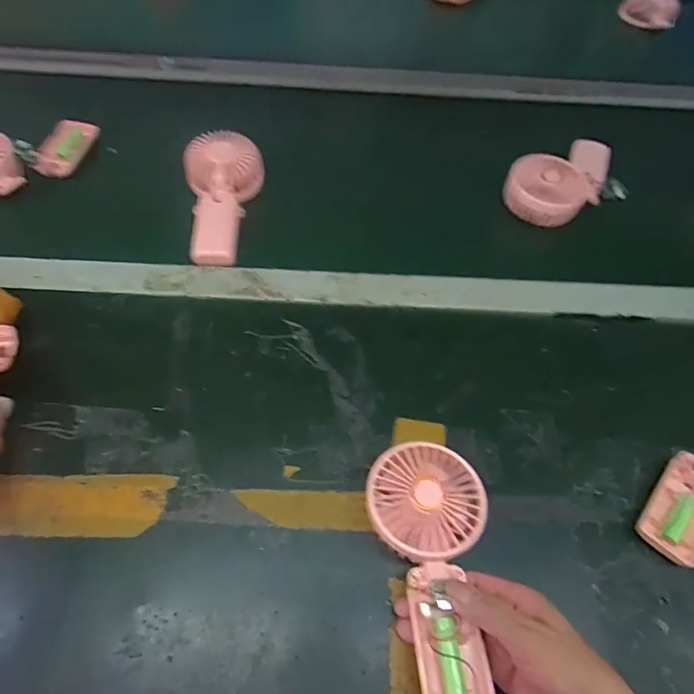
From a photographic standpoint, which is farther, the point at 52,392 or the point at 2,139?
the point at 2,139

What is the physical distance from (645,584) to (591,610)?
0.05 m

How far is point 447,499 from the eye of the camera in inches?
14.29

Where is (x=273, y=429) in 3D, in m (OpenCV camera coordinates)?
(-0.067, 0.074, 0.428)

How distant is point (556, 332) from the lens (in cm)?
51.1

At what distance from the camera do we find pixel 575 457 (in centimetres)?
44.2

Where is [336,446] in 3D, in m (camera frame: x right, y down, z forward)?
(-0.010, 0.088, 0.422)

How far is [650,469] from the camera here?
0.44 m

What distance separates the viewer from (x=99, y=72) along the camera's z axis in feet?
2.37

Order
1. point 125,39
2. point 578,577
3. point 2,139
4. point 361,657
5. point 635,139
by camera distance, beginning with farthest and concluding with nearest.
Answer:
1. point 125,39
2. point 635,139
3. point 2,139
4. point 578,577
5. point 361,657

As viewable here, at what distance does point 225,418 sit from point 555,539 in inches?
11.68

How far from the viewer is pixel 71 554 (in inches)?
14.02

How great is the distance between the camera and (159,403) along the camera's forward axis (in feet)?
1.41

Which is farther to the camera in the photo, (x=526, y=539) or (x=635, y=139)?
(x=635, y=139)

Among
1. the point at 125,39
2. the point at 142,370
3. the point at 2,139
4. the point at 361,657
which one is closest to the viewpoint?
the point at 361,657

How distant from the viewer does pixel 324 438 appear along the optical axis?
426 mm

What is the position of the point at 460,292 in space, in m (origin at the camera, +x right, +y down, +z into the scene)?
(0.120, -0.057, 0.521)

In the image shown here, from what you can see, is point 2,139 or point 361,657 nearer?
point 361,657

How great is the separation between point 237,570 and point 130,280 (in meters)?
0.32

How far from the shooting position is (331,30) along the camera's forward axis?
46.05 inches

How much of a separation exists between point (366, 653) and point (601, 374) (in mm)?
337

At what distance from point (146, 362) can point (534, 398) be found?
372 millimetres

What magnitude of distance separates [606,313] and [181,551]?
19.05 inches
